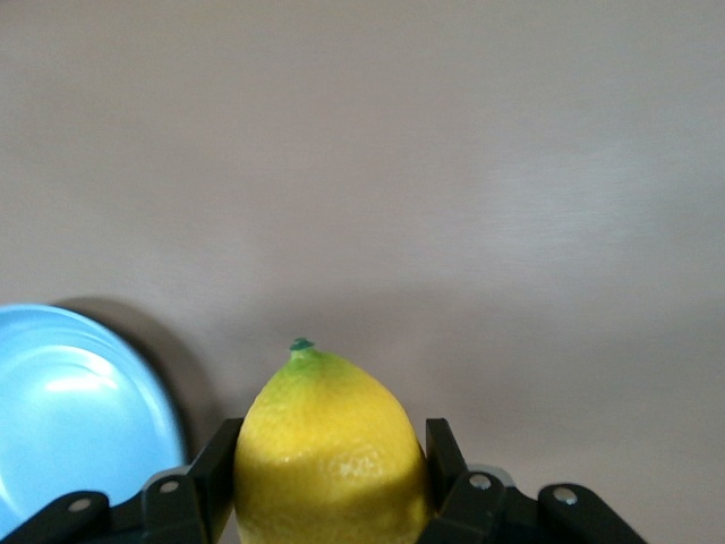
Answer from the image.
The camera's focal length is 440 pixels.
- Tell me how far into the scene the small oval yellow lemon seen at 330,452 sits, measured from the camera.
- 4.8 inches
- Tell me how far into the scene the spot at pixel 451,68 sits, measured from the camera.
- 9.5 inches
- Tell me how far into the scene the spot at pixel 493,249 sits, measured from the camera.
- 9.5 inches
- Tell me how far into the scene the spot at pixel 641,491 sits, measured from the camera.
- 9.1 inches
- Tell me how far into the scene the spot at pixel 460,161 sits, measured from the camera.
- 9.5 inches
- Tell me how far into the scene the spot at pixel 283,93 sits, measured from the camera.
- 10.1 inches
